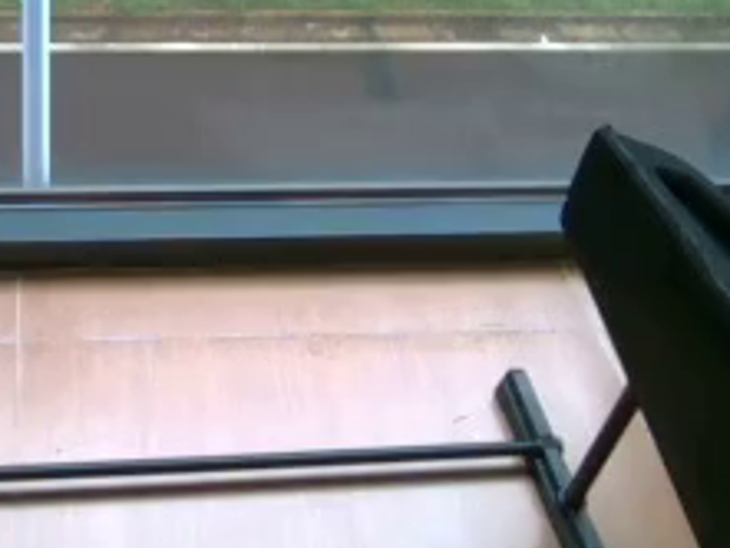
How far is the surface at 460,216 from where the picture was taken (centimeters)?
98cm.
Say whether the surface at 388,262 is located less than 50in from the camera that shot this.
Yes.
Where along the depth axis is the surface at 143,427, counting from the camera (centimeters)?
78cm.
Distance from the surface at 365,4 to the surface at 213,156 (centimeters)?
18cm.
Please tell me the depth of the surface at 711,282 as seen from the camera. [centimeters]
15cm.
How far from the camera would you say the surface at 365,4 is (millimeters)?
864mm.
